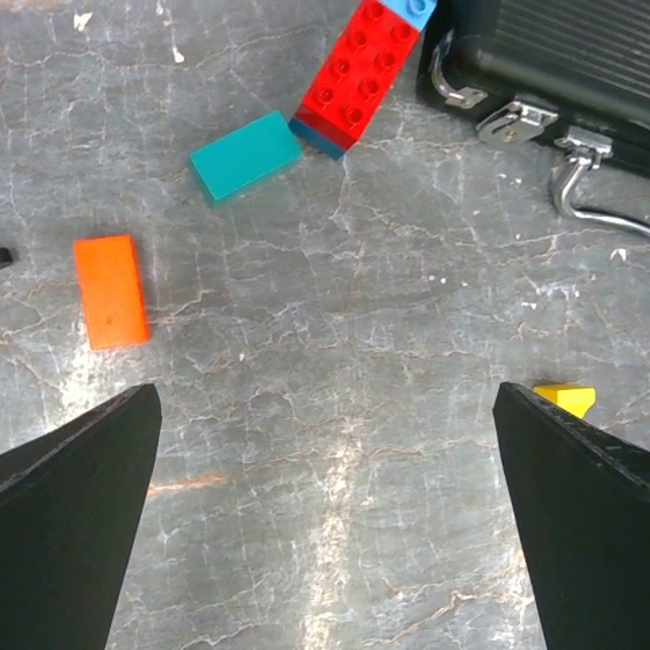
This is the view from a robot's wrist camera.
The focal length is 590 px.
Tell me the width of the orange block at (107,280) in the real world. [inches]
about 1.0 in
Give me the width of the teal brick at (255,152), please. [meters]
about 0.028 m
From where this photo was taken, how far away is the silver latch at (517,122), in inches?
about 11.8 in
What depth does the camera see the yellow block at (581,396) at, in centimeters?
about 33.3 cm
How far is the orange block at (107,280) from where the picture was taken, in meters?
about 0.268 m
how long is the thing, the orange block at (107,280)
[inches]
about 2.0 in
